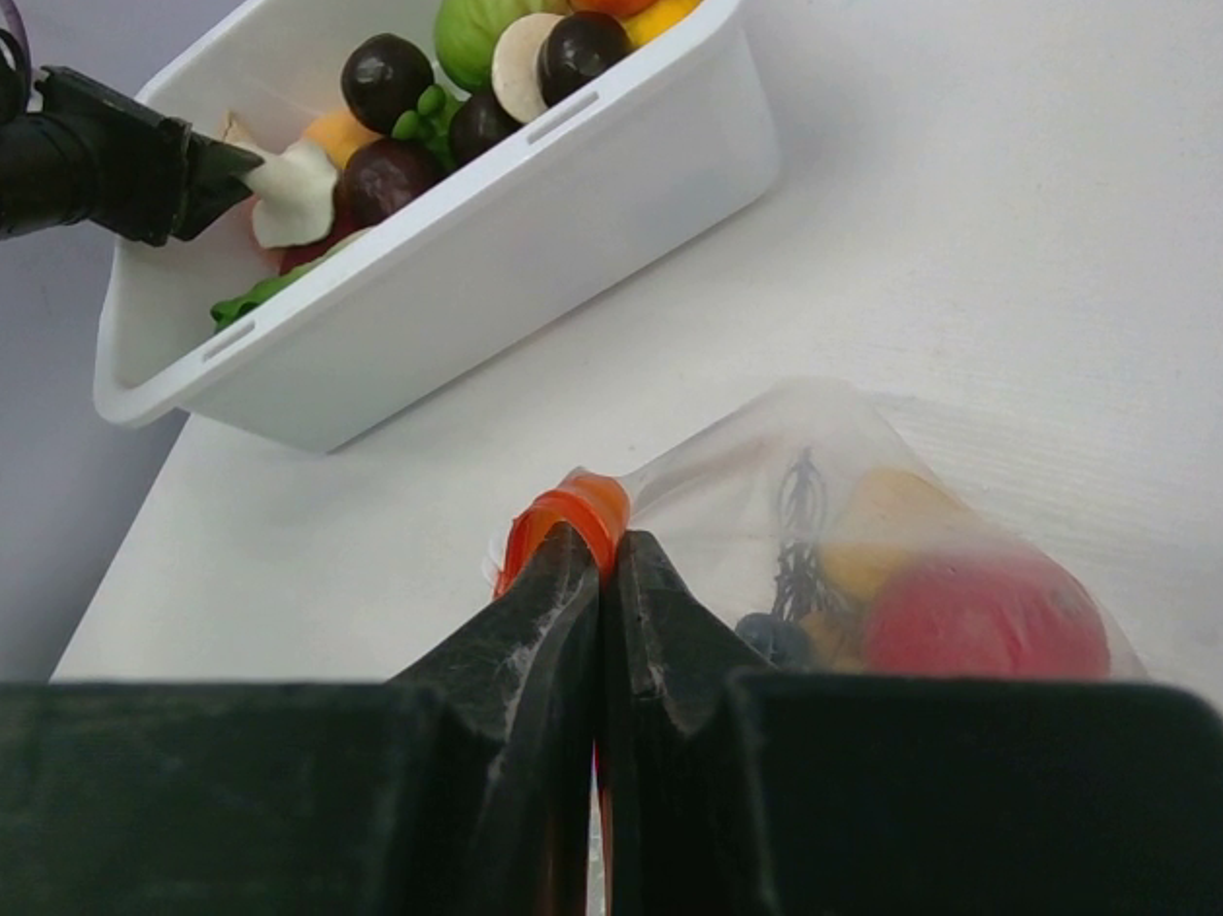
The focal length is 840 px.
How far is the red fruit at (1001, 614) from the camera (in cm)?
31.7
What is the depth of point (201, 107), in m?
0.621
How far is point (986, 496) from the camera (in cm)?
36.8
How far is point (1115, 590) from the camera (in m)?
0.332
